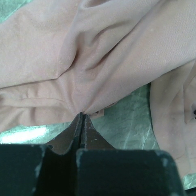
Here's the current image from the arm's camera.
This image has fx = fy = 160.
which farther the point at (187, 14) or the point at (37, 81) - The point at (37, 81)
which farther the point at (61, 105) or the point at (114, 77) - The point at (61, 105)
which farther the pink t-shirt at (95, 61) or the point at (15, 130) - The point at (15, 130)
